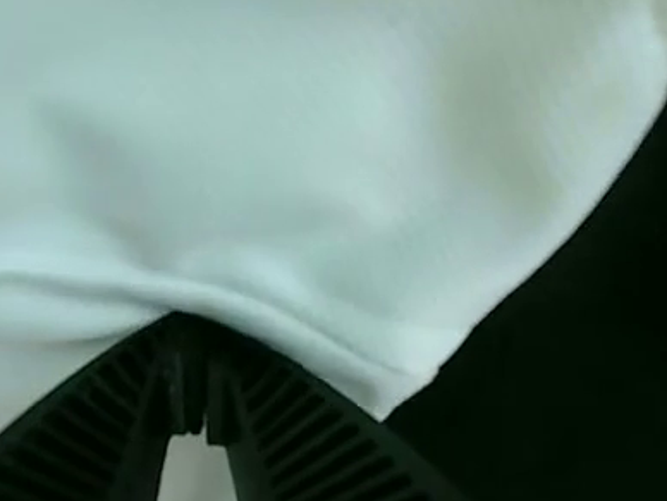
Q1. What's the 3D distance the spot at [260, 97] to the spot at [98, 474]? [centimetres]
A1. 7.1 cm.

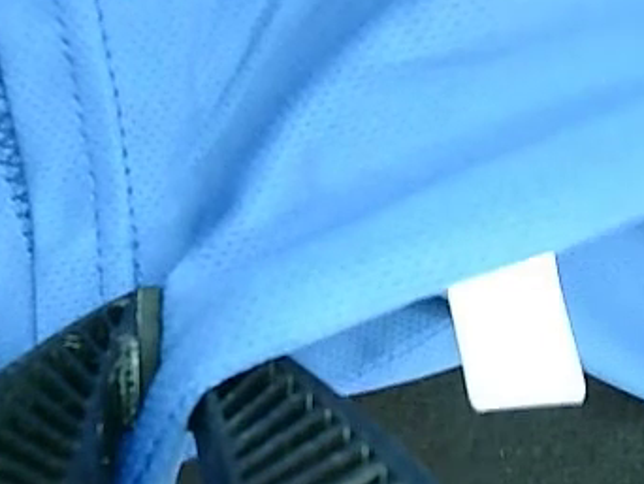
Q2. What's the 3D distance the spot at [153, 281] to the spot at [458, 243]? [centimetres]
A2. 4.4 cm.

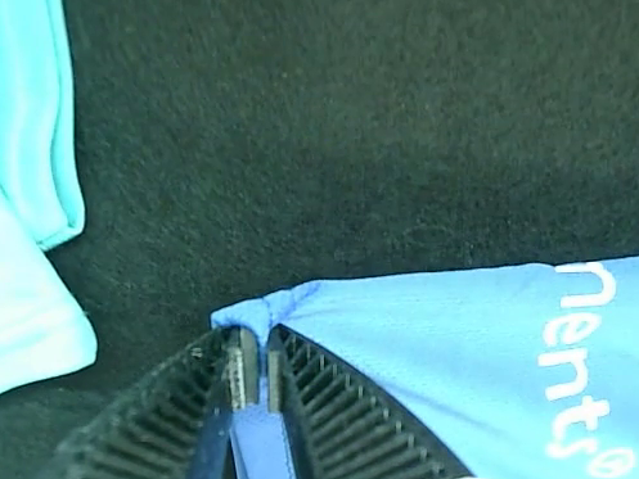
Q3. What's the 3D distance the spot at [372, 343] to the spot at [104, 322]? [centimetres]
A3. 7.7 cm.

